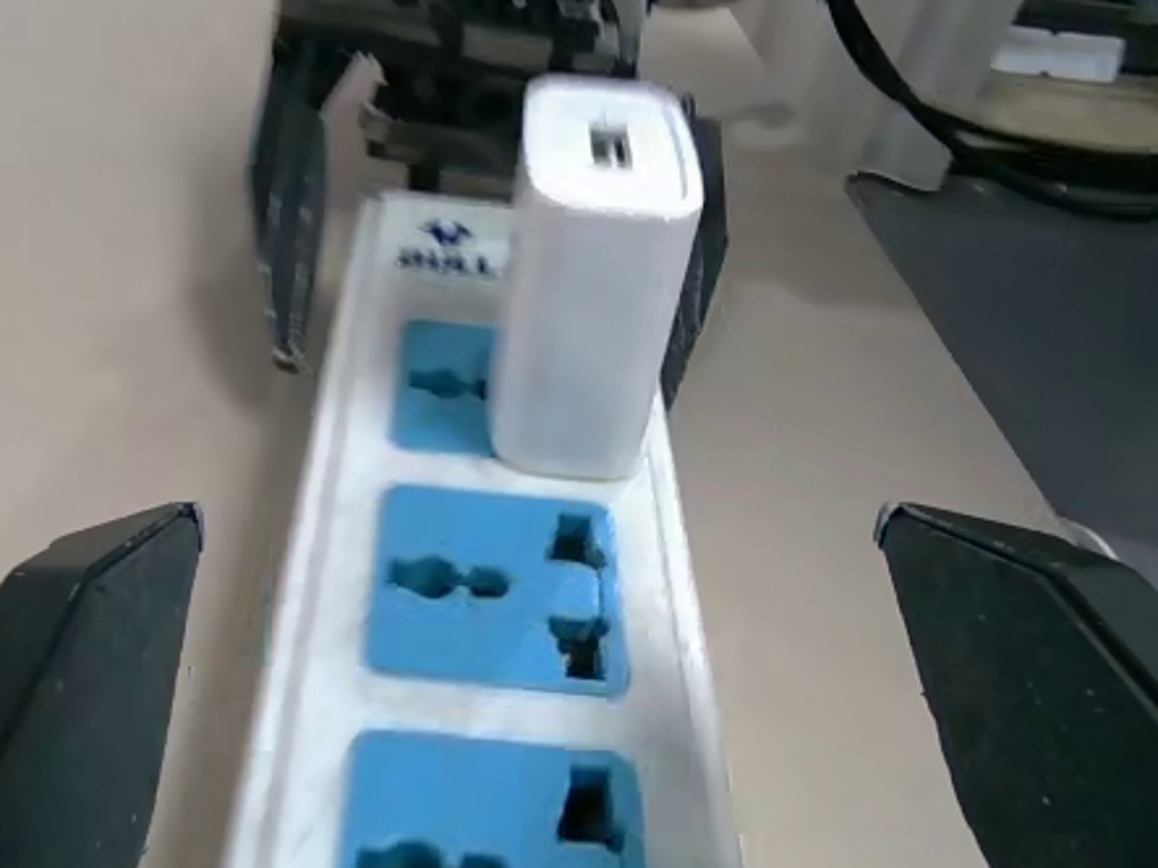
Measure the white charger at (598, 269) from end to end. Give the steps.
Actual size ≈ 5.8 cm
Edges: (573, 478), (622, 81)
Apparent size = sqrt((622 - 573)^2 + (478 - 81)^2) = 400 px
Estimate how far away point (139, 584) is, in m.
0.09
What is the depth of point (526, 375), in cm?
14.5
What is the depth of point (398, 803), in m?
0.11
